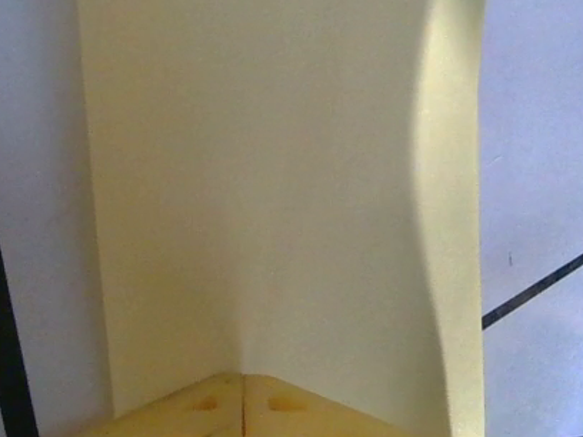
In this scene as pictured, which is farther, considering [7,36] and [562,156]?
[562,156]

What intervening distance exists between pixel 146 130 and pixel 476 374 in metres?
0.113

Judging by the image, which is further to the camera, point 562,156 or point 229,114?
point 562,156

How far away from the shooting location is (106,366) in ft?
0.257

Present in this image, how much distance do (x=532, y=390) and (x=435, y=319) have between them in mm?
65

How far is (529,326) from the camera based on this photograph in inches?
6.65

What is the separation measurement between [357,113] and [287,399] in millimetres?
52

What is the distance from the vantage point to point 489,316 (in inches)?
5.98

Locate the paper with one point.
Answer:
(272,107)

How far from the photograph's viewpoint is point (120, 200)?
0.247 feet

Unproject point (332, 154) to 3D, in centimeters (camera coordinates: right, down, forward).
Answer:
(0.7, -1.1, 10.2)

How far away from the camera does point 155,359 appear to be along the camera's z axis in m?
0.083

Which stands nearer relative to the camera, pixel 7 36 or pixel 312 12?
pixel 7 36

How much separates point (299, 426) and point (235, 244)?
29 millimetres

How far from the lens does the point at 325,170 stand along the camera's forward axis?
0.101 meters

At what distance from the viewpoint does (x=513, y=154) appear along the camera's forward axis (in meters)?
0.147

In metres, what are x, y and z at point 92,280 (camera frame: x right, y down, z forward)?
(-0.027, 0.008, 0.075)

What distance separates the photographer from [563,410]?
7.71 inches
